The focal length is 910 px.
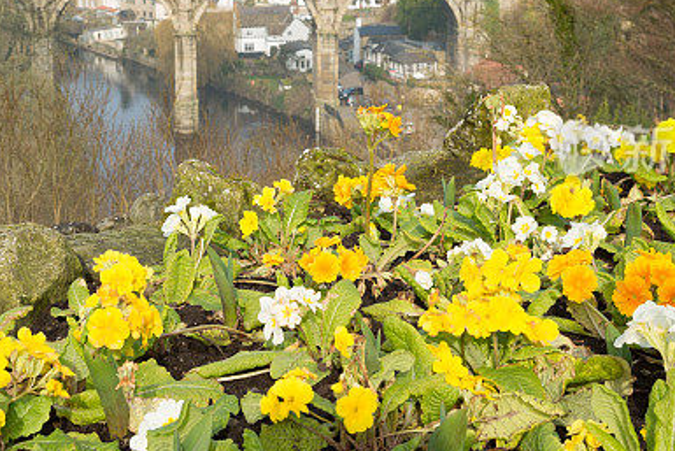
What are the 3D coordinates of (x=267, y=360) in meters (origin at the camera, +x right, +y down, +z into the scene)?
(-0.23, 0.43, 2.97)

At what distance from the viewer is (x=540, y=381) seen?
282cm

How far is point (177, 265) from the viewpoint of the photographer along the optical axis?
3549 mm

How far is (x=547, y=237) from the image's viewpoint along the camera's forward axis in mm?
3302

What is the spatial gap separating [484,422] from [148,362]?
1068mm

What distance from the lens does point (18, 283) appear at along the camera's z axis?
12.7 feet

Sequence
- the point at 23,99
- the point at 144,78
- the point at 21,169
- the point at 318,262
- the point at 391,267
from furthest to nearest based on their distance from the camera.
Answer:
the point at 144,78
the point at 23,99
the point at 21,169
the point at 391,267
the point at 318,262

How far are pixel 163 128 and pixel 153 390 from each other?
51.3ft

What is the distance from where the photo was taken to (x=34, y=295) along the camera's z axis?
386 cm

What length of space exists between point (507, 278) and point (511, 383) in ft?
0.99

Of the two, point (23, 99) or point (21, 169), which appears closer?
point (21, 169)

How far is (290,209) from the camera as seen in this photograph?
4082 mm

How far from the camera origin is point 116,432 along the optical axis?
262 cm

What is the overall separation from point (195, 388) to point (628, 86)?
19.5 m

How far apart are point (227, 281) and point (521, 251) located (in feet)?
3.48

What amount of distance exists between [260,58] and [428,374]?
201ft

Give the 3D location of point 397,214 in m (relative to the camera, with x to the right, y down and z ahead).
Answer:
(0.26, -0.05, 4.13)

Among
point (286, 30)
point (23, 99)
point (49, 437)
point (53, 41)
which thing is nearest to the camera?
point (49, 437)

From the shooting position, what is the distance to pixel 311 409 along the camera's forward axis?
2.79m

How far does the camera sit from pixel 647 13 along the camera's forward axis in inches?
795

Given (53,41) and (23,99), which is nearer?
(23,99)

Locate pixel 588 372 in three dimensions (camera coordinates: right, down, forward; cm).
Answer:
(75, 44, 287)

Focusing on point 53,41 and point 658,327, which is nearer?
point 658,327
